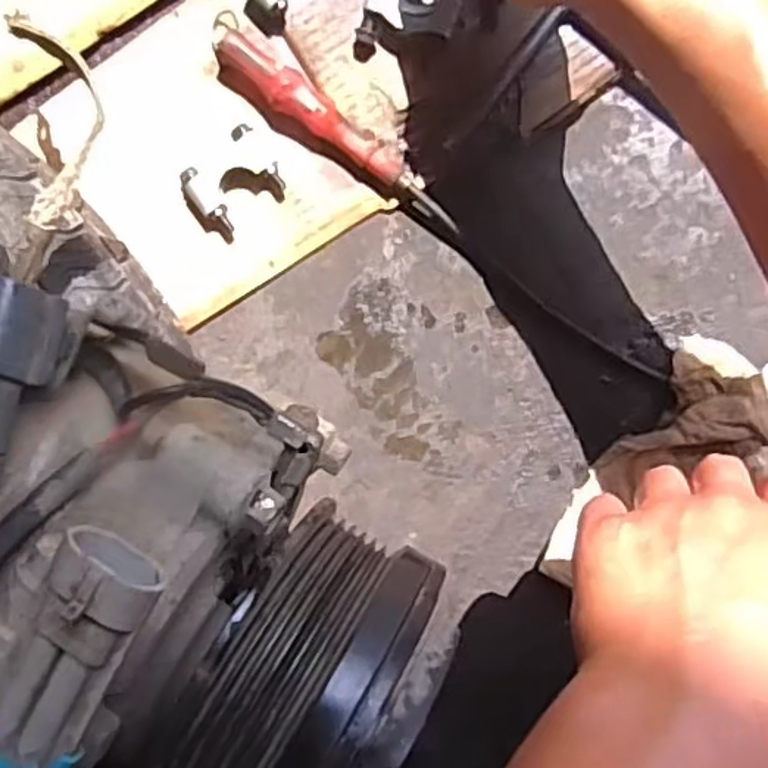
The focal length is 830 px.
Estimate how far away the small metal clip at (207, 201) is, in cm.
44.3
